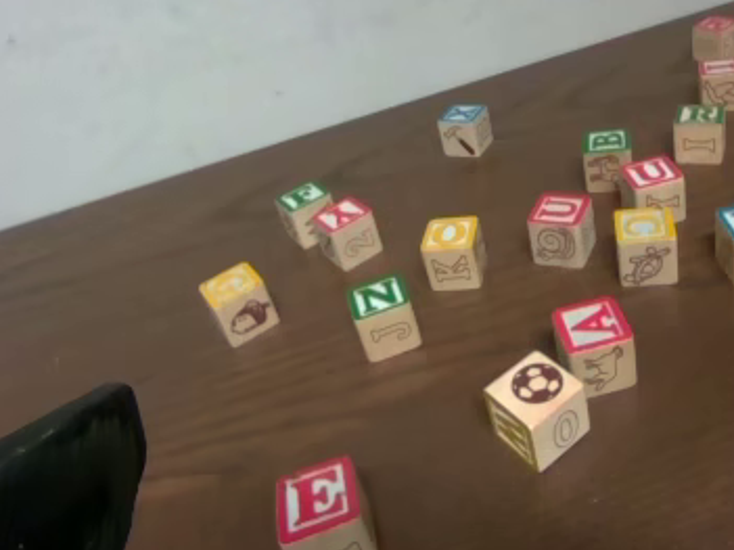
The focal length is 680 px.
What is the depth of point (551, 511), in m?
0.263
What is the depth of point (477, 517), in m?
0.267
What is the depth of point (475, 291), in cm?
38.3
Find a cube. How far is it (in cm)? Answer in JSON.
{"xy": [536, 392], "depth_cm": 27.7}
